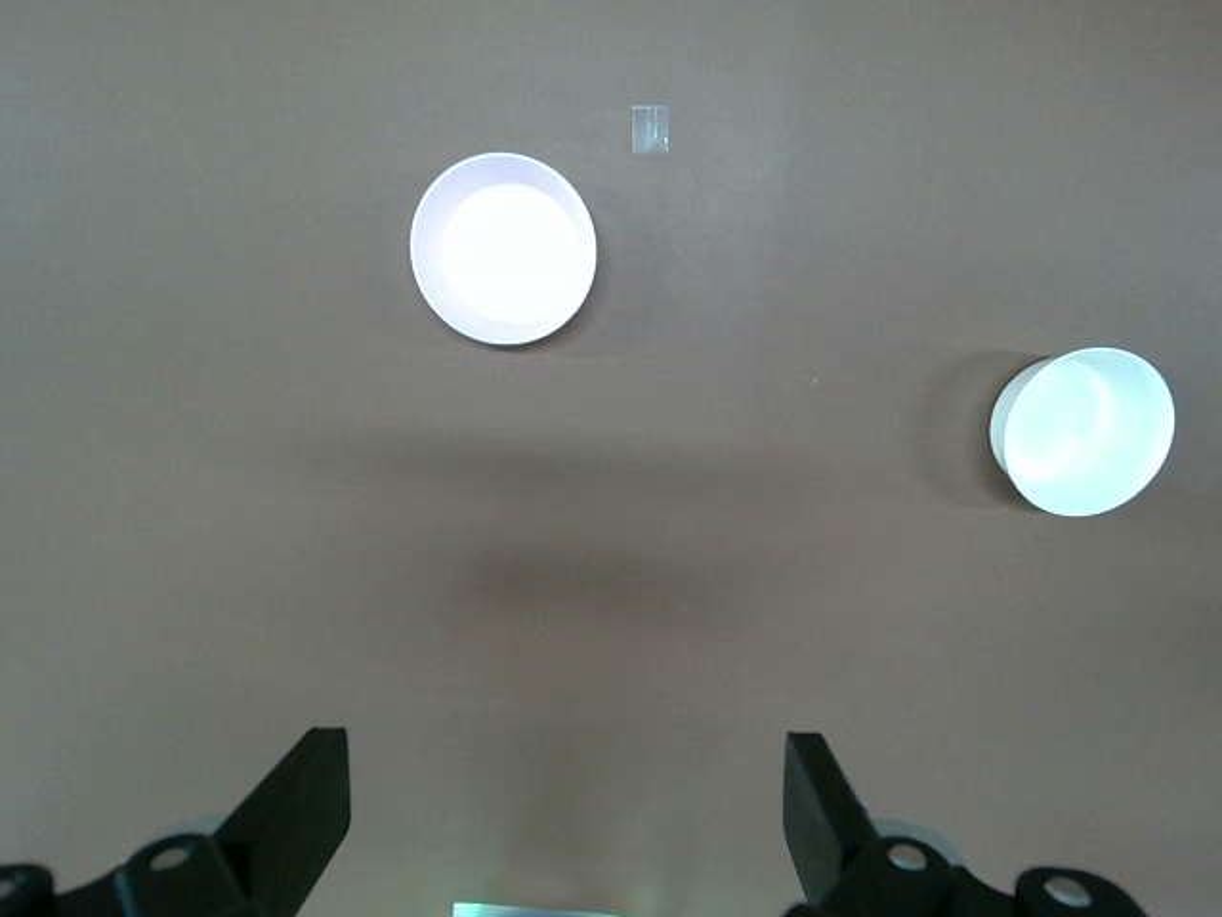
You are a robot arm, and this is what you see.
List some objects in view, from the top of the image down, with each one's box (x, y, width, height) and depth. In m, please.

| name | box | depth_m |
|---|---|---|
| clear tape piece | [632, 105, 38, 50] | 0.492 |
| white plate | [411, 153, 185, 193] | 0.508 |
| white plate | [991, 348, 183, 168] | 0.546 |

